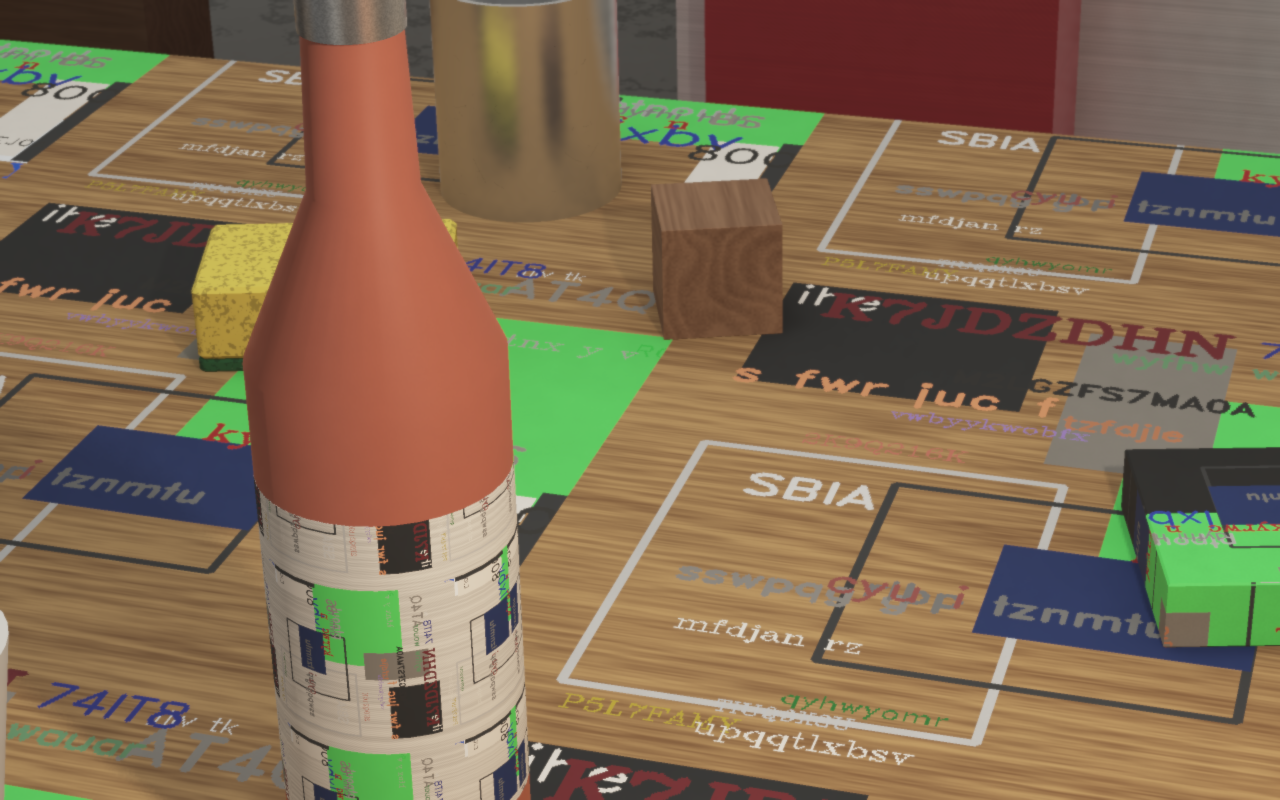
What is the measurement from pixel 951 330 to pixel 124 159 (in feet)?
1.530

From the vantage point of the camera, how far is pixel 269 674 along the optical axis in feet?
3.159

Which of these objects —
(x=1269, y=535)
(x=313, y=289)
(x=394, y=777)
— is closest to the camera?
(x=313, y=289)

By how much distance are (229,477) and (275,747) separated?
0.650 ft

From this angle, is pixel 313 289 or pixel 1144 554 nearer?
pixel 313 289

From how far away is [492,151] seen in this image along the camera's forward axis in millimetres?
1306

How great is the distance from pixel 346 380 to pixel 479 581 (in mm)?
78

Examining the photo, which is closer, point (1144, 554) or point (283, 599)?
point (283, 599)

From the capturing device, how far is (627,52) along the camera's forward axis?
3355mm

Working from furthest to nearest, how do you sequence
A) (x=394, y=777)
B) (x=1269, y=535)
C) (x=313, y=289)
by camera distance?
1. (x=1269, y=535)
2. (x=394, y=777)
3. (x=313, y=289)

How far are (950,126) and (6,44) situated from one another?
558 mm

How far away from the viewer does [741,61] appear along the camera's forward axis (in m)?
2.390

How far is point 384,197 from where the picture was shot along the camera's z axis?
73.4 centimetres

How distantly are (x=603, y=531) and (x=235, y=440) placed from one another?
17.5 cm

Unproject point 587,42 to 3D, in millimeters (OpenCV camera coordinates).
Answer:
(-25, -172, 1291)

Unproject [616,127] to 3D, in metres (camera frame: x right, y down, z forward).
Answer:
(-0.012, -0.135, 1.334)

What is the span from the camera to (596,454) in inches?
43.51

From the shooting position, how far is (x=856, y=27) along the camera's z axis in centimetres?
234.4

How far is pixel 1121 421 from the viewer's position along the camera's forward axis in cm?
112.1

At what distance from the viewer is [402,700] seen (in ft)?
2.562

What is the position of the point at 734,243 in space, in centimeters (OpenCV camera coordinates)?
(4.1, -6.9, 118.0)
